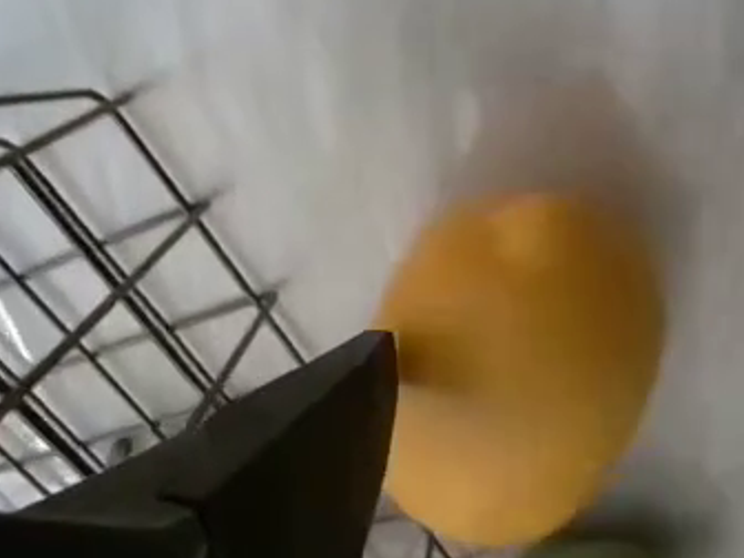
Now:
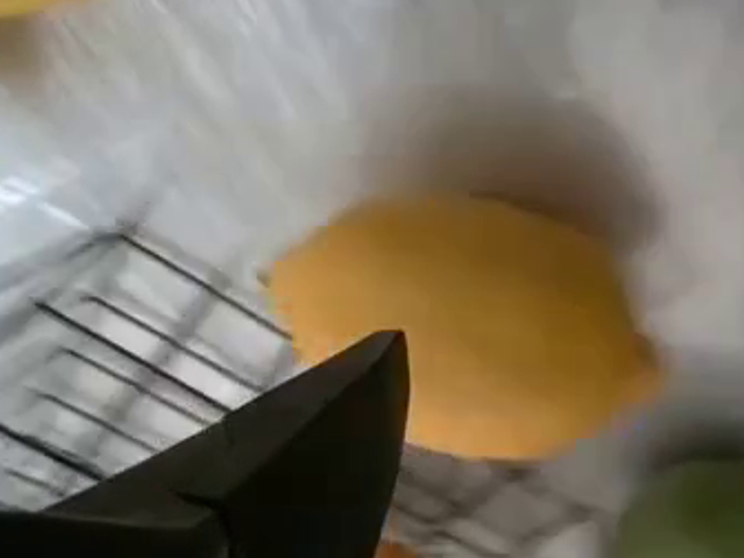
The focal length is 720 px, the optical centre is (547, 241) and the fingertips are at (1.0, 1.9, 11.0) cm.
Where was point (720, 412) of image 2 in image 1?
[660, 502]
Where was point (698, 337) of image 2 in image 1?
[665, 425]
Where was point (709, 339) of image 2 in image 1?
[675, 428]
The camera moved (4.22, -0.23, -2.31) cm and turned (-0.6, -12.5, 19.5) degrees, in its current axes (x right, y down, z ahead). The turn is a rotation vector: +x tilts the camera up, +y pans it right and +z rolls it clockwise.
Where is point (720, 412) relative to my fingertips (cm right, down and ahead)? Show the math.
Same point in image 1: (660, 502)
Lens distortion: small
Corrected for the turn = (660, 502) rotated by (0.6, 12.5, -19.5) degrees = (914, 429)
Parallax in x = 914 - 720 = 194 px
Pixels from centre = 914 - 547 = 367 px
Depth = (focal length * move right - pixels from centre * move ahead) / parallax = (720 * 4.22 - 367 * (-2.31)) / 194 = (3038.4 - (-847.77)) / 194 = 3886.17 / 194 = 20.0 cm
Right of the camera = (x - centre x) * depth / focal length = (720 - 547) * 20.0 / 720 = 4.8 cm
Down from the camera = (y - centre y) * depth / focal length = (412 - 241) * 20.0 / 720 = 4.8 cm
From the fingertips = (right, down, depth) - fingertips = (4.8, 4.8, 20.0) - (1.0, 1.9, 11.0) = (3.8, 2.9, 9.0) cm
Is that point where the fingertips would close? no
